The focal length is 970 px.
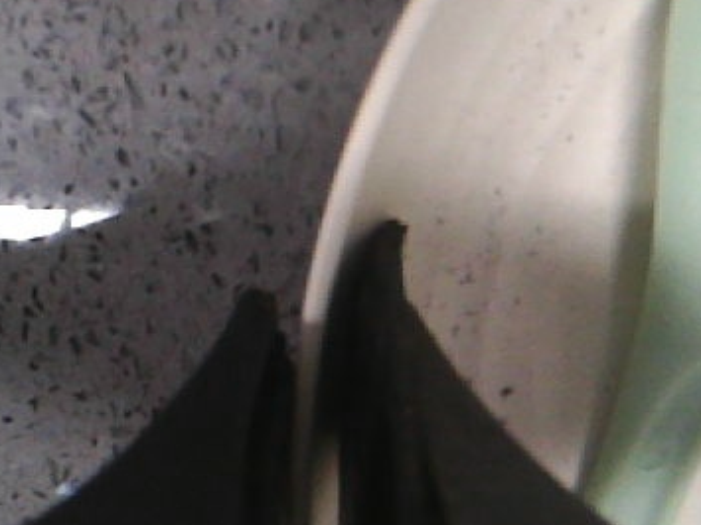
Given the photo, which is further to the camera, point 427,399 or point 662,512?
point 662,512

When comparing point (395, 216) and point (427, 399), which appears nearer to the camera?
point (427, 399)

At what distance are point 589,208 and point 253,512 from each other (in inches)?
3.62

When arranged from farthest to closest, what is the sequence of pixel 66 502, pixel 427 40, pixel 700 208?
1. pixel 700 208
2. pixel 427 40
3. pixel 66 502

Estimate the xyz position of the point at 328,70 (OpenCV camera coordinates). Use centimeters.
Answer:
(-0.3, -3.0, 14.7)

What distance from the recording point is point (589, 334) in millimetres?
161

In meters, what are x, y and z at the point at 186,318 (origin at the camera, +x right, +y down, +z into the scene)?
(-0.026, 0.009, 0.153)

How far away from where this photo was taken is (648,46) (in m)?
0.15

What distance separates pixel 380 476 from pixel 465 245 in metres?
0.06

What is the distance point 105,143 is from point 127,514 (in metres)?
0.09

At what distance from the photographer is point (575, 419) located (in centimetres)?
16.3

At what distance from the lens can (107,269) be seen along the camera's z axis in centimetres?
15.0

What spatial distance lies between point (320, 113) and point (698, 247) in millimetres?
65

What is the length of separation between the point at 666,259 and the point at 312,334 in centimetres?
6.7

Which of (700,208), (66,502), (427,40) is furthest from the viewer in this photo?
(700,208)

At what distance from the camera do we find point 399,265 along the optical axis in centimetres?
12.3

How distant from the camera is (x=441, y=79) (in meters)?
0.14

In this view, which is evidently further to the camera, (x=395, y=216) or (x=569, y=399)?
(x=569, y=399)

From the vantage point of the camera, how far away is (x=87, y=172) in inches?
5.81

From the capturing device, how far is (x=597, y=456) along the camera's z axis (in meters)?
0.17

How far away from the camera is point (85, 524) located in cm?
7.1

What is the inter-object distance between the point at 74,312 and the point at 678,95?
0.330 ft

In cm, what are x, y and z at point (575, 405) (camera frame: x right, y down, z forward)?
(3.6, 2.3, 16.2)
